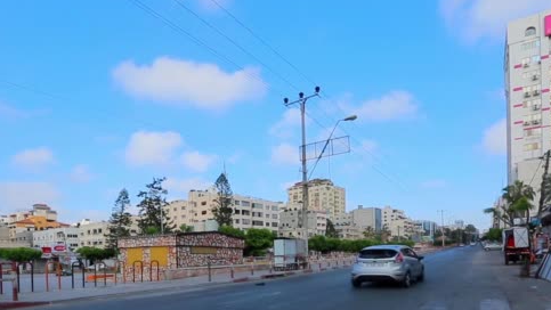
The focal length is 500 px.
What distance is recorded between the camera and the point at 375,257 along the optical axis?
59.7 ft

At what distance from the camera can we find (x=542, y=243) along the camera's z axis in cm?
4401

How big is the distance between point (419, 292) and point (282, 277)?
12798mm

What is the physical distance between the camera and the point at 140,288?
1995cm

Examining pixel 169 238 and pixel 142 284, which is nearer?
pixel 142 284

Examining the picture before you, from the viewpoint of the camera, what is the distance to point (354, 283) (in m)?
18.6

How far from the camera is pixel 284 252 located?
3143 cm

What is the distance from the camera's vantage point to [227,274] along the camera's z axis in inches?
1184

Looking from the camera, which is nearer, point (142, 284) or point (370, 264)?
point (370, 264)

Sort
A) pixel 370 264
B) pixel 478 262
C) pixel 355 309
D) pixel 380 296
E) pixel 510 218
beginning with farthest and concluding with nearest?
pixel 510 218 → pixel 478 262 → pixel 370 264 → pixel 380 296 → pixel 355 309

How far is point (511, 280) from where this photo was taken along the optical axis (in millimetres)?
20874

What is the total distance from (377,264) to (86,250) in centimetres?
6889

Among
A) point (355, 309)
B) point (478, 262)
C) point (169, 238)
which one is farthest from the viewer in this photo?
point (478, 262)

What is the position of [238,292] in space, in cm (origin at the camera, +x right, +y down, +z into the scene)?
(-135, 509, 1826)

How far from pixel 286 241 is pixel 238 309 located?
1922 cm

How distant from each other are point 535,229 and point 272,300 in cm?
3190

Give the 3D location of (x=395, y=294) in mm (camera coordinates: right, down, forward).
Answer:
(3748, 4382, 15486)

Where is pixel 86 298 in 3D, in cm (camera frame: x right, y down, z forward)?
(-633, 479, 1646)

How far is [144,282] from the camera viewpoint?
82.0 ft

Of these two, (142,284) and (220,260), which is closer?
(142,284)

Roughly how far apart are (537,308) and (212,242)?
24.9 m

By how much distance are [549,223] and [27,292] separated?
76.3 meters

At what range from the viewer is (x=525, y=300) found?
45.9ft
